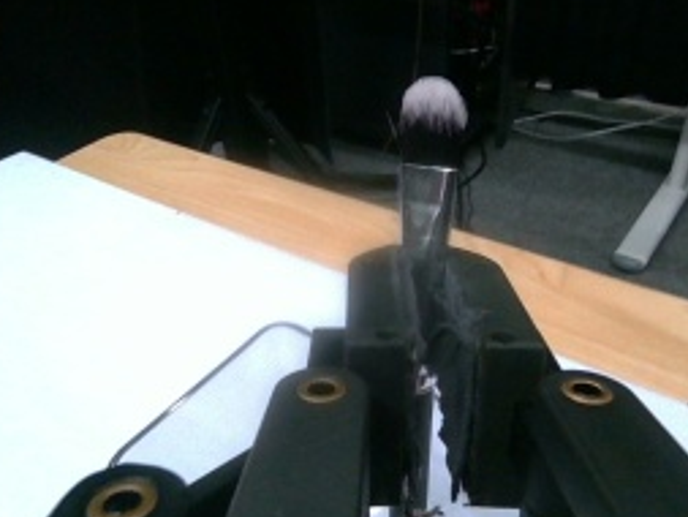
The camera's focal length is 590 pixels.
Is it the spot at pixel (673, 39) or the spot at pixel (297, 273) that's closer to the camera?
spot at pixel (297, 273)
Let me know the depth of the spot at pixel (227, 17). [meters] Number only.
1.36
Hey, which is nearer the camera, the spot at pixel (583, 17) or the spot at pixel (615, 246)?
spot at pixel (615, 246)
